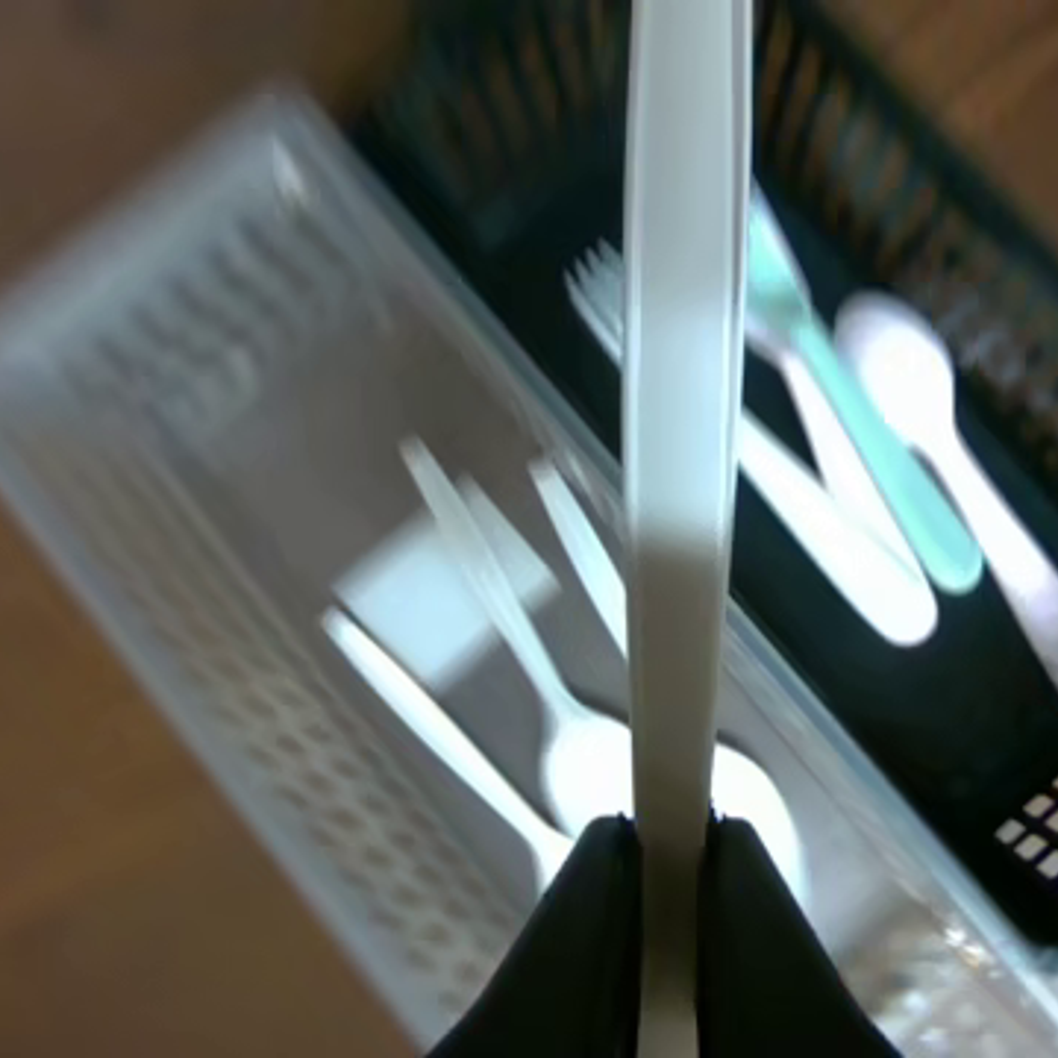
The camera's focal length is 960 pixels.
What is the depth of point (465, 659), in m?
0.32
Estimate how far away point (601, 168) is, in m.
0.33
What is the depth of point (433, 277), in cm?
26.0
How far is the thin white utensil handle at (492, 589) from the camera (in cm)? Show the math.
Real span ~ 11.0 cm
Endpoints: (409, 442), (566, 721)
Span in pixels = sqrt((566 - 409)**2 + (721 - 442)**2) = 320 px
Distance from the camera = focal length * real span / span in pixels = 960 * 11.0 / 320 = 33.0 cm
